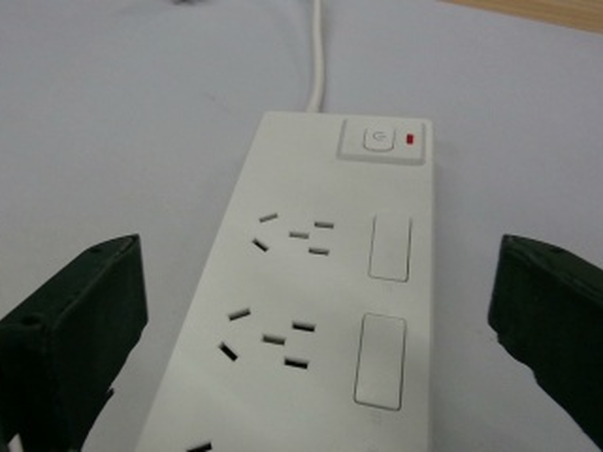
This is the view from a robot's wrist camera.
Between the strip located at (x=332, y=245) and pixel (x=566, y=127), how far is it?
The Euclidean distance from pixel (x=566, y=127) to the strip located at (x=332, y=245) measures 6 inches.
From this vantage point, how far off is the strip located at (x=332, y=245)?
The distance between the lens and the strip located at (x=332, y=245) is 6 inches.
what is distance between pixel (x=91, y=413) and pixel (x=358, y=311)
The real-world distance between pixel (x=91, y=413) and pixel (x=358, y=311) is approximately 4 inches.
From the camera, how far is pixel (x=291, y=83)?
The distance between the lens and pixel (x=291, y=83) is 10 inches.
Please report the distance between the lens and pixel (x=358, y=403).
Pixel (x=358, y=403) appears at a camera distance of 5 inches.
